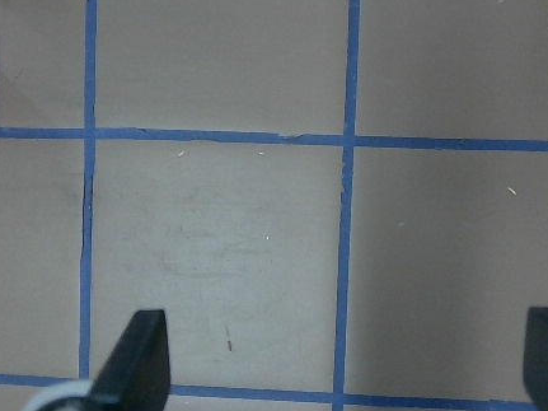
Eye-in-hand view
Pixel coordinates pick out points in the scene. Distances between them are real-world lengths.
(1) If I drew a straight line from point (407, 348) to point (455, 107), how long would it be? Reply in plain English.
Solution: Close to 22.2 cm.
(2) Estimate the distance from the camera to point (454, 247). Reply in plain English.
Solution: Estimated at 53.2 cm.
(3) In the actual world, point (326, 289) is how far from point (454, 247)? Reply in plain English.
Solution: They're about 12.2 cm apart.
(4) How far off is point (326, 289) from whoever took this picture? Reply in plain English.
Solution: Somewhere near 54.7 cm.
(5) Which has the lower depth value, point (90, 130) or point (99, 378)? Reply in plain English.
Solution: Point (99, 378) is closer.
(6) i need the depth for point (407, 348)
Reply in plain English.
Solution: Its depth is about 54.4 cm.
